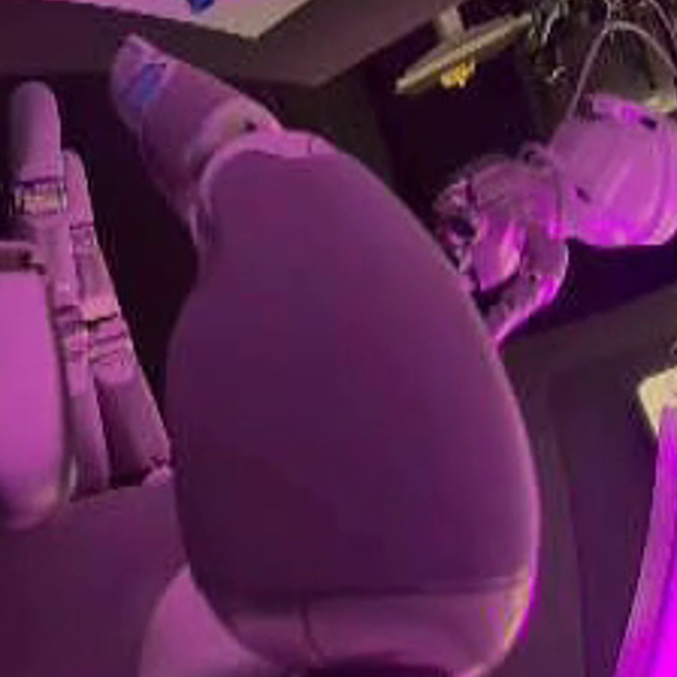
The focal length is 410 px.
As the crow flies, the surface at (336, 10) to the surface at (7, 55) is 33 cm.
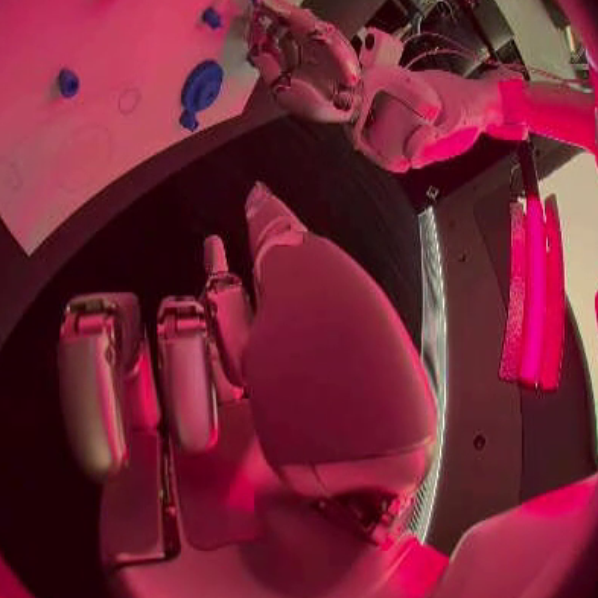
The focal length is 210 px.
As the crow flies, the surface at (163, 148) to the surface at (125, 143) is 7 cm.
